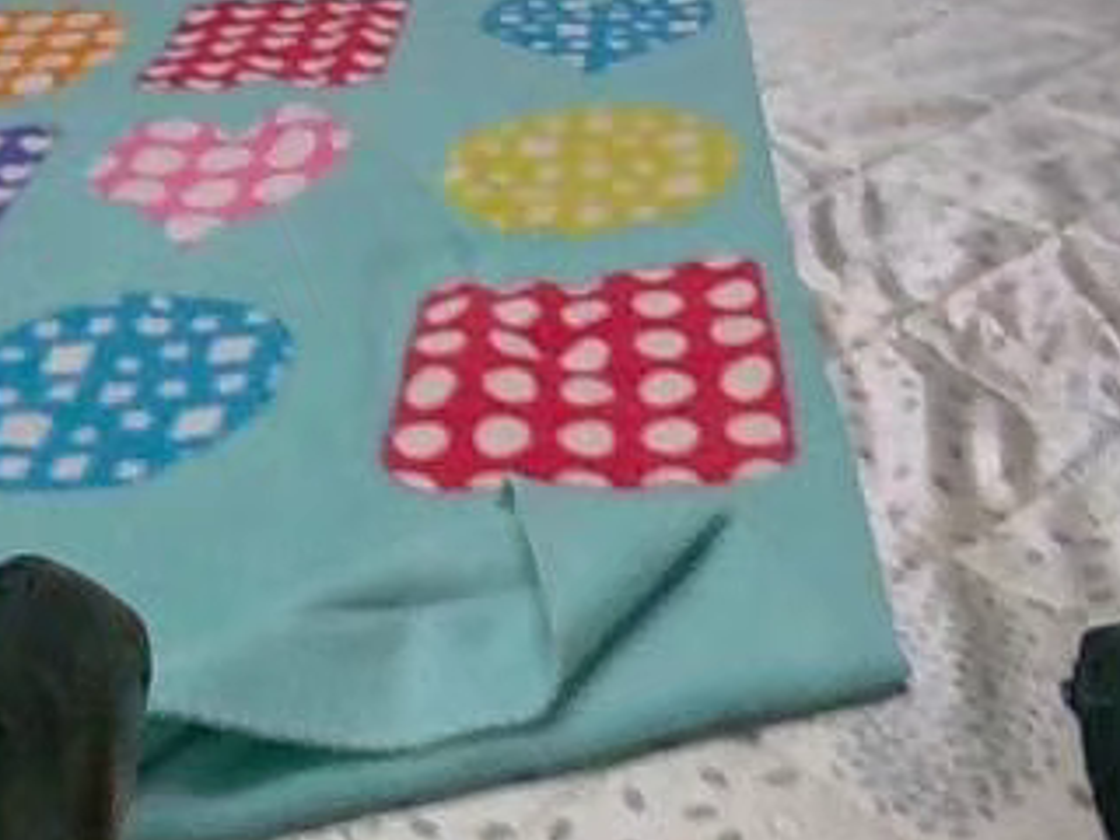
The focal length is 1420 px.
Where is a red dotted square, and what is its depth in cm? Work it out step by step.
Location: (628, 379)
Opposite edges: (400, 385), (782, 369)
Apparent size = √((782 − 400)² + (385 − 369)²) = 382 px
Physical size ≈ 13.7 cm
Depth = focal length × physical size ÷ apparent size = 1420 × 13.7 ÷ 382 = 50.9 cm
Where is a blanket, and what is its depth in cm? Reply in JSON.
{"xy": [295, 267], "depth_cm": 59.2}
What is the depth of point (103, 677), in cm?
9.1
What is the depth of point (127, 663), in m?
0.097
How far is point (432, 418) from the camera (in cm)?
49.8
